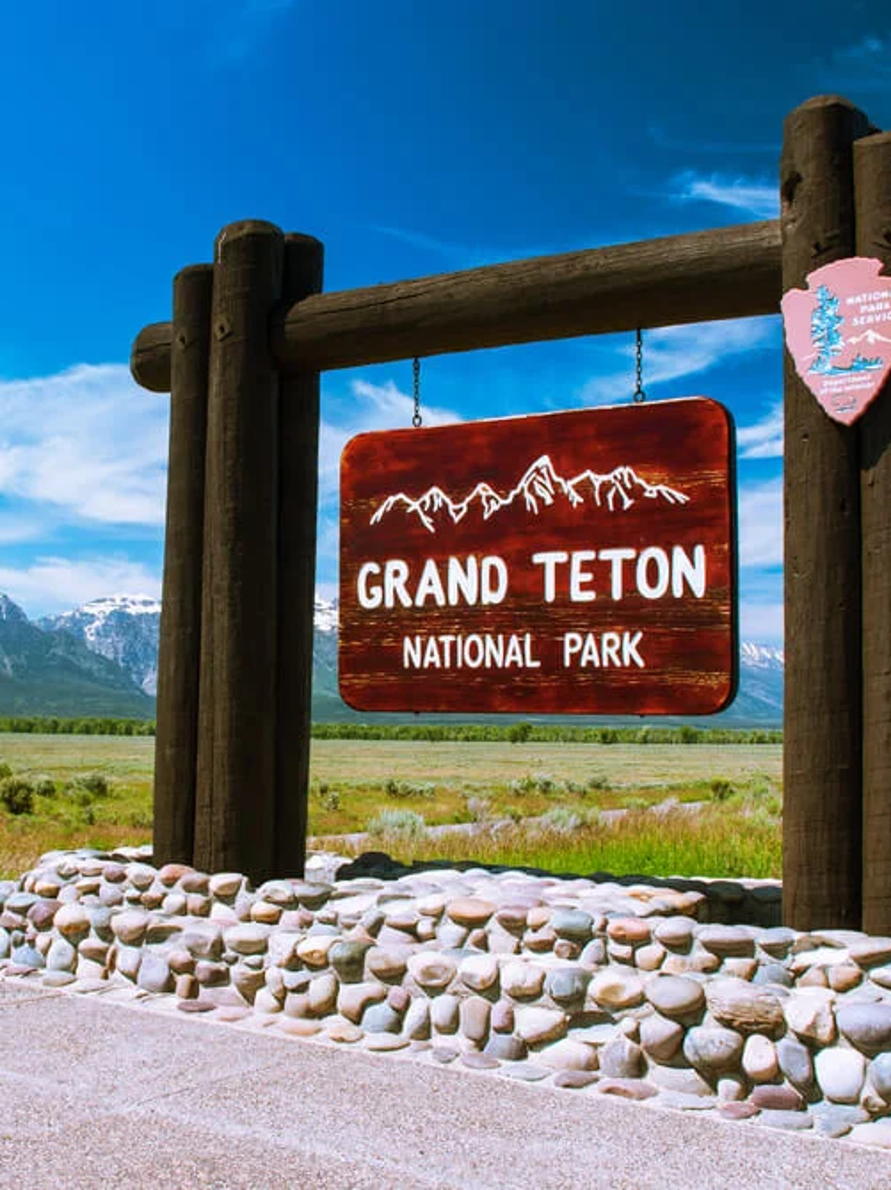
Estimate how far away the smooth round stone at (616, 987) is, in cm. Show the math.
Edges: (588, 990), (644, 990)
Physical span ~ 24.2 cm
Span in the image = 644 - 588 = 56 px
Focal length ~ 1300 px
Distance from the camera = focal length * physical span / span in the image = 1300 * 24.2 / 56 = 561.8 cm
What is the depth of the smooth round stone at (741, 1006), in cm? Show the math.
Edges: (706, 994), (785, 1021)
Physical span ~ 33.3 cm
Span in the image = sqrt((785 - 706)**2 + (1021 - 994)**2) = 83 px
Distance from the camera = focal length * physical span / span in the image = 1300 * 33.3 / 83 = 521.6 cm
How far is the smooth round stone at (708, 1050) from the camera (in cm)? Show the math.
Edges: (682, 1050), (741, 1050)
Physical span ~ 23.6 cm
Span in the image = 741 - 682 = 59 px
Distance from the camera = focal length * physical span / span in the image = 1300 * 23.6 / 59 = 520.0 cm
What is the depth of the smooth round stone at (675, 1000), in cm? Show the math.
Edges: (646, 997), (705, 997)
Physical span ~ 24.3 cm
Span in the image = 705 - 646 = 59 px
Distance from the camera = focal length * physical span / span in the image = 1300 * 24.3 / 59 = 535.4 cm
